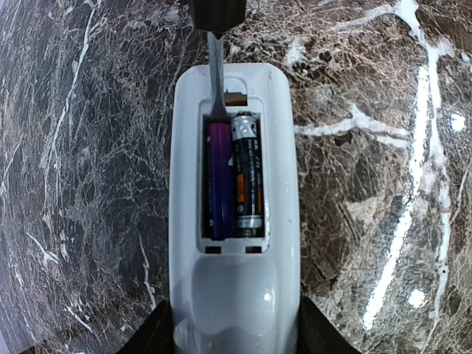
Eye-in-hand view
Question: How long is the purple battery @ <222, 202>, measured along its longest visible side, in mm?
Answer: 41 mm.

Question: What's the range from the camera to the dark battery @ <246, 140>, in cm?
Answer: It's 8.9 cm away.

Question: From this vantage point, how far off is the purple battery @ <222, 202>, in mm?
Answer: Around 86 mm.

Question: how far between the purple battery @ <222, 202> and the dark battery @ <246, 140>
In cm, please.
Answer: That's roughly 2.3 cm.

